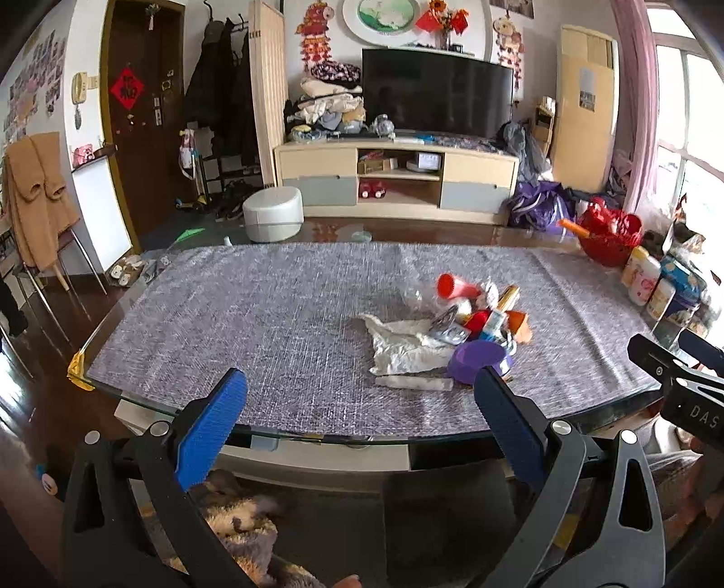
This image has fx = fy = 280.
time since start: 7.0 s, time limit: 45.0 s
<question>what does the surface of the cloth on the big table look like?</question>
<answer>it's grey with a streaky, woven-looking crosshatch texture.</answer>
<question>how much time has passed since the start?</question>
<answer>7.0 s</answer>
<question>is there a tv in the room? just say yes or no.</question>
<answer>yes</answer>
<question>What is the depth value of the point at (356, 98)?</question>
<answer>150 cm</answer>
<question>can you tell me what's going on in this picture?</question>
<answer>it's a cluttered living room seen from behind two gripper arms with blue pads, with a pile of odds and ends on a cloth-covered table and a tv in the background.</answer>
